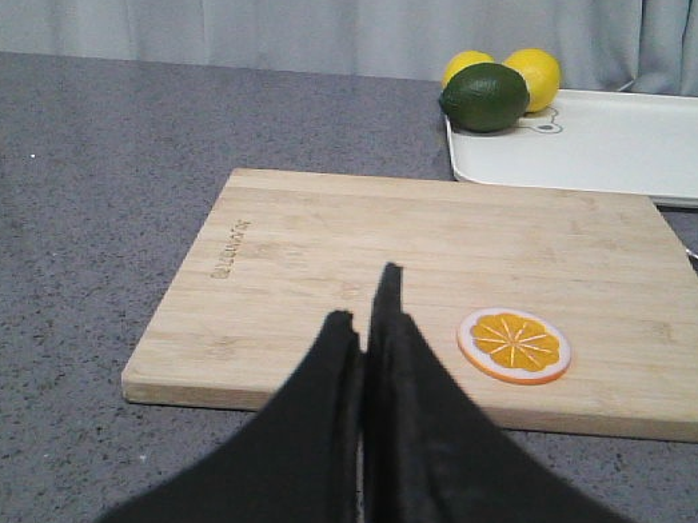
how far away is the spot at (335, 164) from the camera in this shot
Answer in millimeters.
577 millimeters

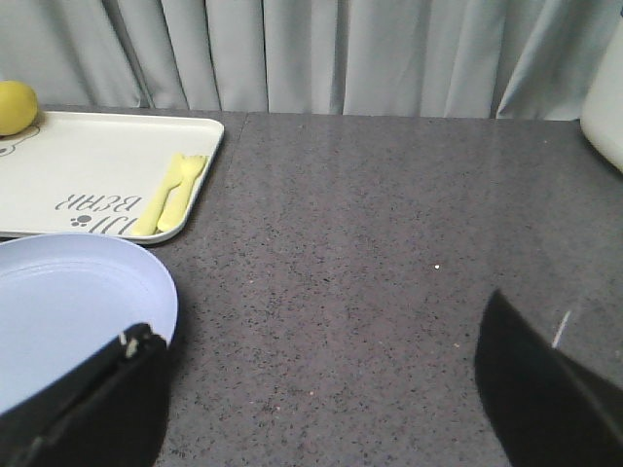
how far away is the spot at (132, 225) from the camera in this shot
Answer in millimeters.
489 millimeters

